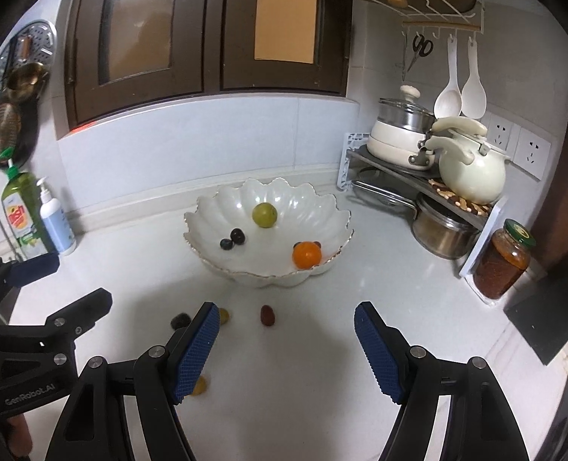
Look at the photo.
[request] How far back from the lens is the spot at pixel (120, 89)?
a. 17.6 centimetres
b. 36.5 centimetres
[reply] b. 36.5 centimetres
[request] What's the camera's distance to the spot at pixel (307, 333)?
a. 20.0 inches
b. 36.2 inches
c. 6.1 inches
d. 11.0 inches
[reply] d. 11.0 inches
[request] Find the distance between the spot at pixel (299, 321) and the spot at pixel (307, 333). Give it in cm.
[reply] 2.1 centimetres
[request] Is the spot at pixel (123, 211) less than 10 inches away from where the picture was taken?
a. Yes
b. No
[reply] b. No
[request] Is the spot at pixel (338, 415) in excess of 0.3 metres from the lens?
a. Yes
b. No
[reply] b. No
